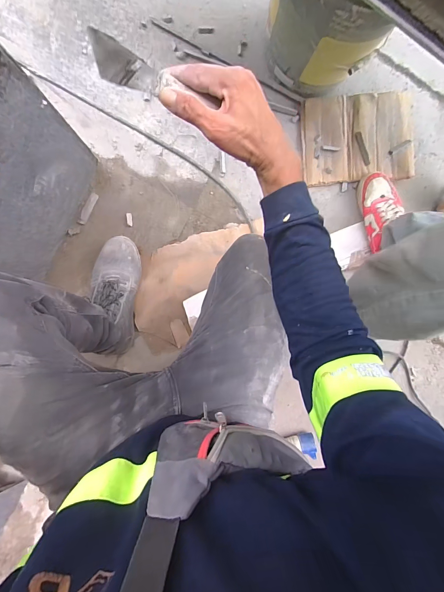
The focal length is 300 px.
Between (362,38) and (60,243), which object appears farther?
(60,243)

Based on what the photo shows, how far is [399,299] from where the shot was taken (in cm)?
42.8

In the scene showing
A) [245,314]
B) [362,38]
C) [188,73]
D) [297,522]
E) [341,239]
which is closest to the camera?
[297,522]

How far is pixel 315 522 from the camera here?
185mm

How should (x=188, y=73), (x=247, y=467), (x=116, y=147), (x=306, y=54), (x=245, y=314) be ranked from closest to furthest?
(x=247, y=467) < (x=188, y=73) < (x=245, y=314) < (x=306, y=54) < (x=116, y=147)

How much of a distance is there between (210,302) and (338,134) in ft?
2.064

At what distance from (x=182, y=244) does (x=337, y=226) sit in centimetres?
44.5

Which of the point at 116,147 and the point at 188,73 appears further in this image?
the point at 116,147

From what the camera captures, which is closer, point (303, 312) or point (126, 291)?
point (303, 312)

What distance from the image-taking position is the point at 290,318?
36.3cm

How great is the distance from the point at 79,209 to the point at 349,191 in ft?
2.378

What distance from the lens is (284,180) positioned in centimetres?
32.4

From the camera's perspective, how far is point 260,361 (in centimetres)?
49.1

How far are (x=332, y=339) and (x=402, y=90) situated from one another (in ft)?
2.836

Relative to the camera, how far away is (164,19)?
2.483 feet

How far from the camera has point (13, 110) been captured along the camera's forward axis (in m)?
0.423

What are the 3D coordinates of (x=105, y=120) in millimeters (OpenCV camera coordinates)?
(-296, -446, 753)

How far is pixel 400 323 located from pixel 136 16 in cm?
94.3

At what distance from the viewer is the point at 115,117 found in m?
0.754

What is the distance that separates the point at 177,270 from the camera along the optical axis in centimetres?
77.7

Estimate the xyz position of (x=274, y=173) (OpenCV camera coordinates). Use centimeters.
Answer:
(5.7, -13.5, 32.5)

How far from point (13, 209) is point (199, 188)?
0.431 m

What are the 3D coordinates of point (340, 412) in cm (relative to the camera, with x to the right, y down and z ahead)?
(10.3, 10.1, 25.7)
